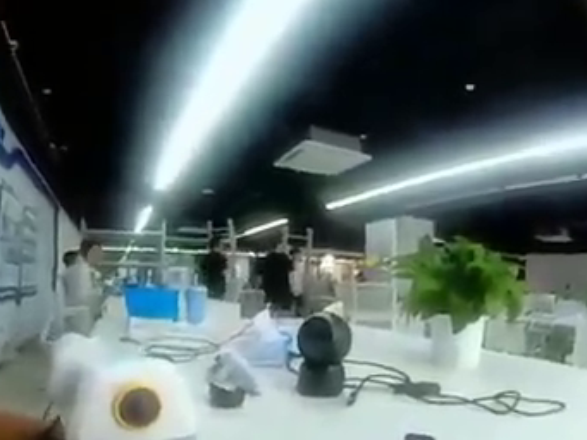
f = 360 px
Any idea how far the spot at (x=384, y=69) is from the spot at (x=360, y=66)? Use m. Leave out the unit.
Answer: 0.21
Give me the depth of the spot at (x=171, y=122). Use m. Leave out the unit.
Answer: 3.75
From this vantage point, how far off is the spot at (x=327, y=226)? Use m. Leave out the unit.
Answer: 5.73
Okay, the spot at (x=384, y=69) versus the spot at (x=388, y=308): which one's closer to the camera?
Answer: spot at (x=384, y=69)
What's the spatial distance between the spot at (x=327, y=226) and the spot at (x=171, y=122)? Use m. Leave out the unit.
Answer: 2.94
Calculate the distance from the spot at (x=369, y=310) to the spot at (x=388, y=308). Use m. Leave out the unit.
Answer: 0.20
